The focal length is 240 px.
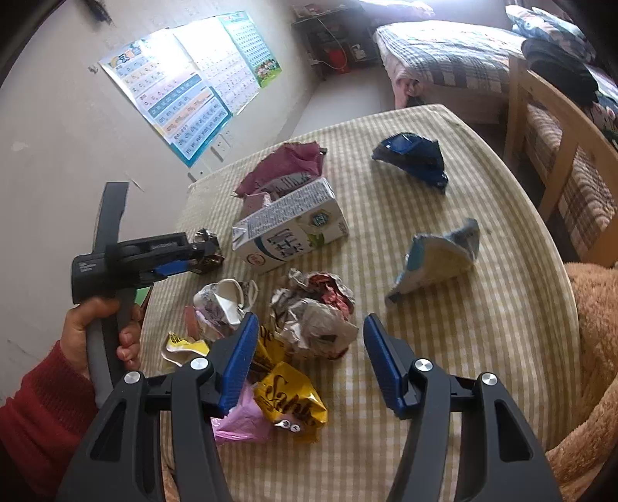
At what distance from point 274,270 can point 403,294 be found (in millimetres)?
139

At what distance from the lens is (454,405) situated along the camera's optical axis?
0.199ft

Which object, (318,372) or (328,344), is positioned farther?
(318,372)

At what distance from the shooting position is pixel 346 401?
0.536 ft

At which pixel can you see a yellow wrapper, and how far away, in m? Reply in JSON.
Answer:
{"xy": [290, 398], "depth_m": 0.150}

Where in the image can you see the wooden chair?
(517,116)

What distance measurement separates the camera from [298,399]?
5.91 inches

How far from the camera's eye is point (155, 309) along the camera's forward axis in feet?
1.047

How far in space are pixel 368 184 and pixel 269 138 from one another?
3.826 ft

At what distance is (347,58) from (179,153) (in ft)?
6.990

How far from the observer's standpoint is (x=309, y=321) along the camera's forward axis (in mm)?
161

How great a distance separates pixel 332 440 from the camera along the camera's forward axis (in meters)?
0.149

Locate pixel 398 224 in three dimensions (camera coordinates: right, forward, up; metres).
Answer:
(0.090, 0.227, 0.037)

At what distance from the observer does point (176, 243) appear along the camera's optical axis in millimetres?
214

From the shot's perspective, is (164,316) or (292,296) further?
(164,316)

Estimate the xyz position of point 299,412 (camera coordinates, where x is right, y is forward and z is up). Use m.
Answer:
(-0.007, 0.147, -0.110)

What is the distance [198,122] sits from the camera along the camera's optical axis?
76.7cm

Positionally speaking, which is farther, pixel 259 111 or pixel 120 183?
pixel 259 111

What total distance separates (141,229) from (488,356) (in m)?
0.826

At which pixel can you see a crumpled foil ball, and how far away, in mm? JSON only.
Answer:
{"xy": [313, 313], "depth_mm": 162}
